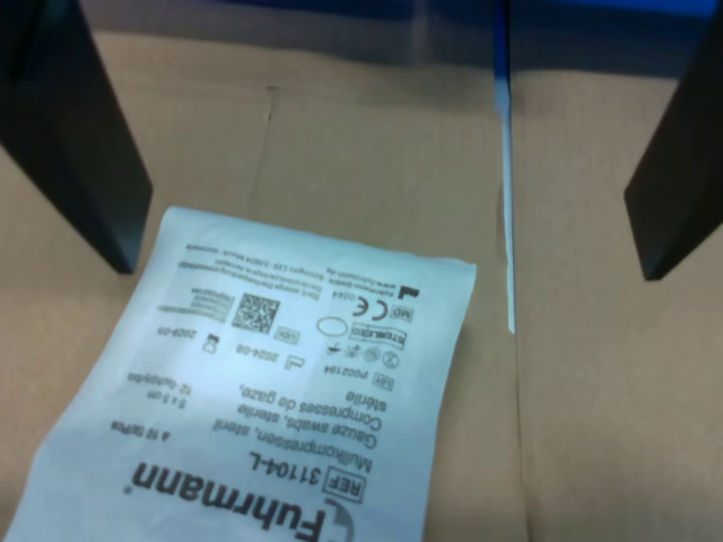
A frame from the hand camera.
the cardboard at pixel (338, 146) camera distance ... 0.21 metres
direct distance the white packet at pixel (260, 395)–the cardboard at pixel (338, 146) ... 0.10 metres
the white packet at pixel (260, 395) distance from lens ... 0.14 metres
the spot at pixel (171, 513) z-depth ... 0.12 metres
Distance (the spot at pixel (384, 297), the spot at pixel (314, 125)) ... 0.09 metres
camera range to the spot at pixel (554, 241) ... 0.19 metres
